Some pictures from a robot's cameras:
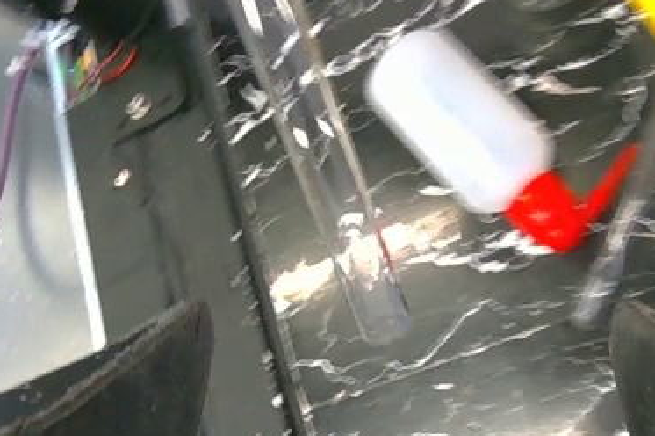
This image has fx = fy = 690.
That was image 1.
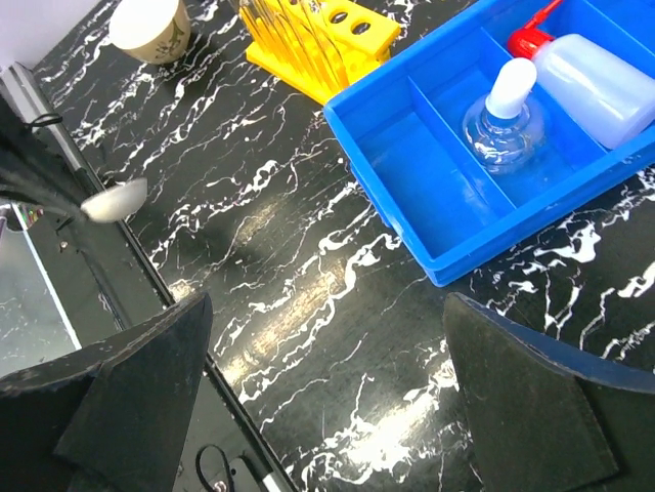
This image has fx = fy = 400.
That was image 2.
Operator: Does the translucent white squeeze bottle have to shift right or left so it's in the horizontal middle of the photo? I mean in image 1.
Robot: left
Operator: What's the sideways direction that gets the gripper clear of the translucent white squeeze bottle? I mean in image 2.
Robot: left
